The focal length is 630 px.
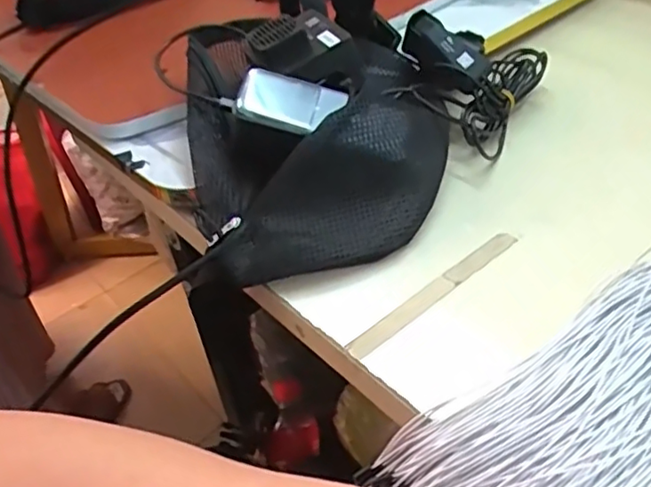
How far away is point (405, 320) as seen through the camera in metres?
0.386

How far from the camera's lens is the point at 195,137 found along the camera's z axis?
45.9cm

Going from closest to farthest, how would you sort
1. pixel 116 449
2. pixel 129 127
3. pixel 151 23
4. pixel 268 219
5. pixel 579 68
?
pixel 116 449 → pixel 268 219 → pixel 129 127 → pixel 579 68 → pixel 151 23

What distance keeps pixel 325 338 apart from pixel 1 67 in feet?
1.786

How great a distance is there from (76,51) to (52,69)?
28mm

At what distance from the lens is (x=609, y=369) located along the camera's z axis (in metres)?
0.322

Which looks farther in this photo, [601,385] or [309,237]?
[309,237]

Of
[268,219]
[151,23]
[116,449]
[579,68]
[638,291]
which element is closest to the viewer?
[116,449]

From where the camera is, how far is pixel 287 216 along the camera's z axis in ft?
1.369

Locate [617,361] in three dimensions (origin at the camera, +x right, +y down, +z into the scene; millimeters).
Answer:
(152, 61, 327)

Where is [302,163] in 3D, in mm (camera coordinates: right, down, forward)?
(-15, -53, 411)

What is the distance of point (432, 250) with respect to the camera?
427mm

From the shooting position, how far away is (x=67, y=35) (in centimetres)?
58.0

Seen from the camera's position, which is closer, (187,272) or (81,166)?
(187,272)

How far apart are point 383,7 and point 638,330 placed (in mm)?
375

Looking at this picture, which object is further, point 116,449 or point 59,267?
point 59,267

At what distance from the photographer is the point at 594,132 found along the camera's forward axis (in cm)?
54.9

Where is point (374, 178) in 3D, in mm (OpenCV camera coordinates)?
(33, -44, 427)

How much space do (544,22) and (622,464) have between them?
0.463 meters

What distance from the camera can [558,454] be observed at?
0.297m

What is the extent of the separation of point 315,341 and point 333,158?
0.393 ft

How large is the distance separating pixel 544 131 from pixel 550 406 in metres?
0.291

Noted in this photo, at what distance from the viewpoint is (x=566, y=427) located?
0.304 m
